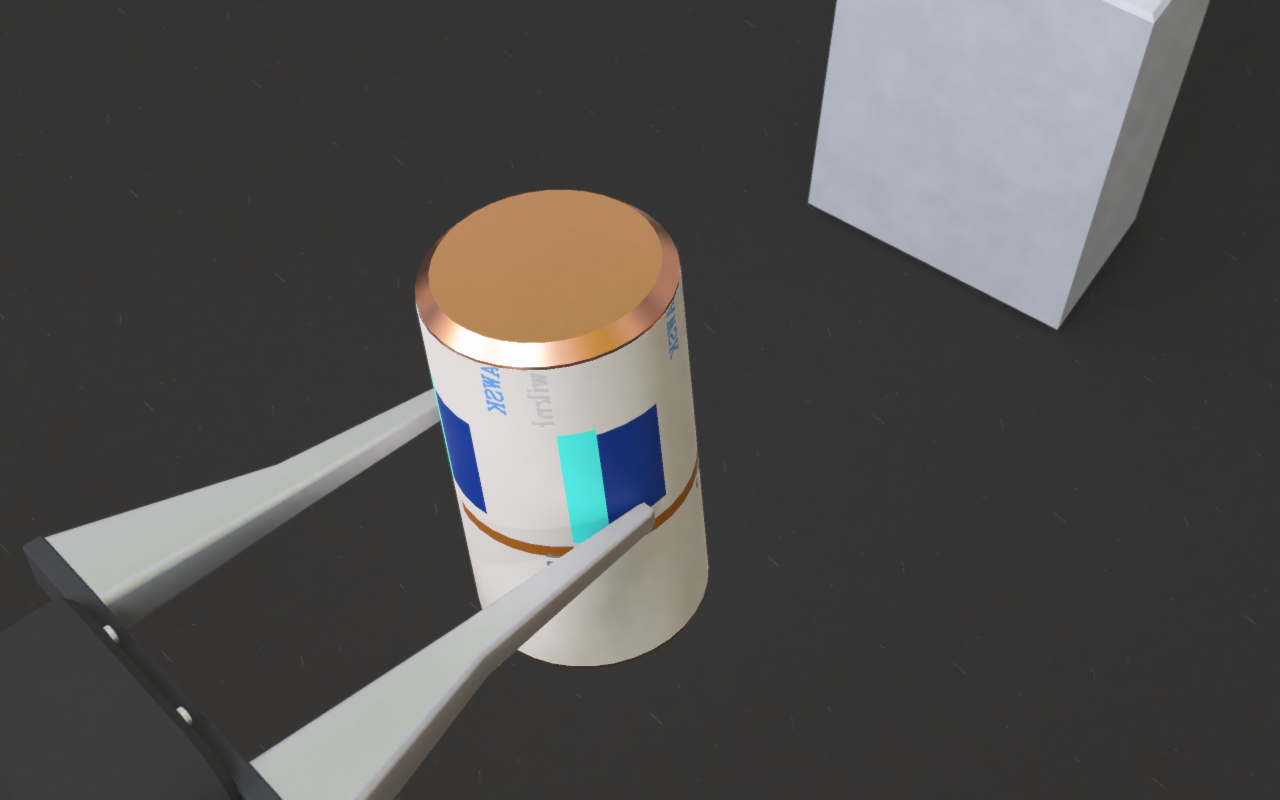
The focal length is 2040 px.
the spot at (1264, 30) depth (from camera) (m):
1.88
closer one (the spot at (673, 468), the spot at (850, 747)):
spot at (673, 468)
proximity winner the spot at (862, 373) vs the can at (569, 411):
can at (569, 411)
